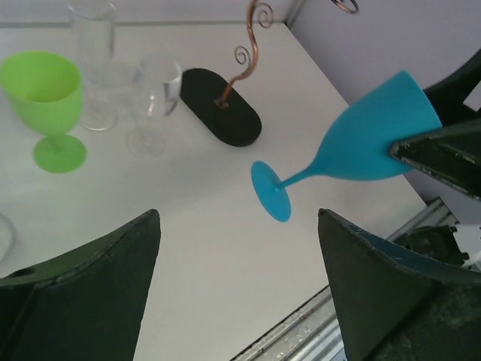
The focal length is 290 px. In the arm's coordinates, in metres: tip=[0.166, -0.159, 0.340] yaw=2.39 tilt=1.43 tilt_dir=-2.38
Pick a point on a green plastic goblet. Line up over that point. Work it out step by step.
Green plastic goblet: pixel (40, 82)
Going straight down, the gripper lands at: (157, 307)
Gap right in the image ≈ -0.196 m
Gap up in the image ≈ 0.241 m
Image right, in the arm's axes = (cos(yaw), sin(yaw)) = (cos(2.39), sin(2.39)) = (-0.731, 0.683)
Image up, in the arm's axes = (-sin(yaw), cos(yaw)) = (-0.683, -0.731)
Move = gap right * image right + gap up * image up = -0.196 * (-0.731, 0.683) + 0.241 * (-0.683, -0.731) = (-0.021, -0.310) m
New position = tip + move = (0.166, -0.159) + (-0.021, -0.310) = (0.145, -0.469) m
Length of the move = sqrt((-0.021)^2 + (-0.310)^2) = 0.311 m
Lined up to begin with (within 0.02 m)? 0.311 >= 0.02, so no
